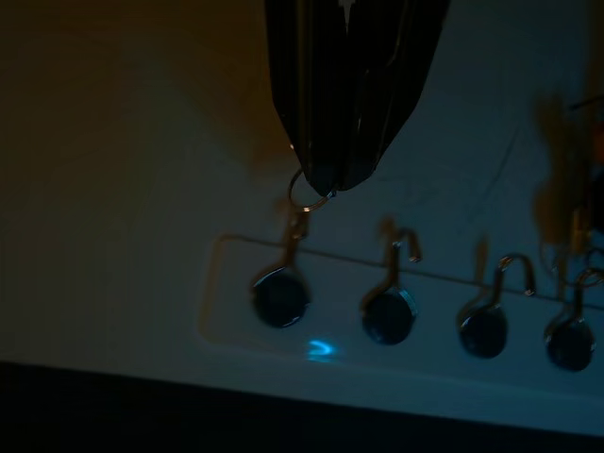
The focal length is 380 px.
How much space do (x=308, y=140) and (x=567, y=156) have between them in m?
0.157

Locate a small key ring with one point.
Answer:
[307,193]

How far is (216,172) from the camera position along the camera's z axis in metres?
0.143

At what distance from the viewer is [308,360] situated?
0.462 feet

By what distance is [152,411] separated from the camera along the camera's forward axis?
136mm

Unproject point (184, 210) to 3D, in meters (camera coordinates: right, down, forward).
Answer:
(-0.044, -0.008, 0.140)

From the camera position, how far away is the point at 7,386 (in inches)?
5.19

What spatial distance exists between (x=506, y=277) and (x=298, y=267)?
9.2 cm

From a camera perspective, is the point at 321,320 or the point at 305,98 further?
the point at 321,320

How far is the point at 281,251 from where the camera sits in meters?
0.143

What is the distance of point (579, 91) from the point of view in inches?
7.11

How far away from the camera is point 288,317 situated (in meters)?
0.139

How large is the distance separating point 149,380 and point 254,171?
0.284 ft

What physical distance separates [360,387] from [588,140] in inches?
6.28

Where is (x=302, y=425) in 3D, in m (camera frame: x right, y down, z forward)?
(0.000, 0.074, 0.142)

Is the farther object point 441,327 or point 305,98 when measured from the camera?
point 441,327

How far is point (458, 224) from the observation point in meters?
0.161
